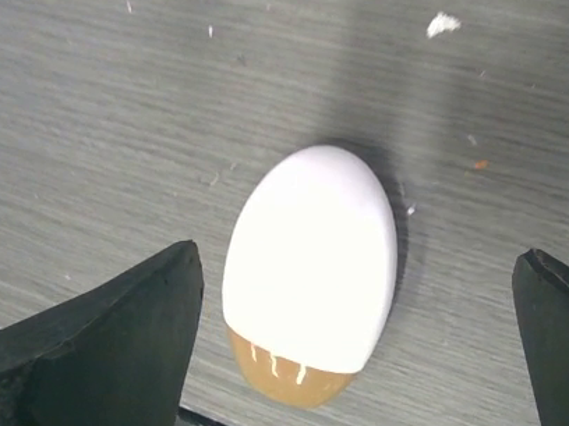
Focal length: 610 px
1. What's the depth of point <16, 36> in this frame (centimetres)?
I'd estimate 25.6 centimetres.
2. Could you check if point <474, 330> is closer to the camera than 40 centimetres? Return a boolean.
true
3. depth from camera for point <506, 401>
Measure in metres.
Estimated at 0.215 metres.
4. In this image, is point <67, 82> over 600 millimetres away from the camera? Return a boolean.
false
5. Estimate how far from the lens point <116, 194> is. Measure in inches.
10.3 inches from the camera.
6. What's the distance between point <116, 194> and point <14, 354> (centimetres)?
Roughly 18.0 centimetres.
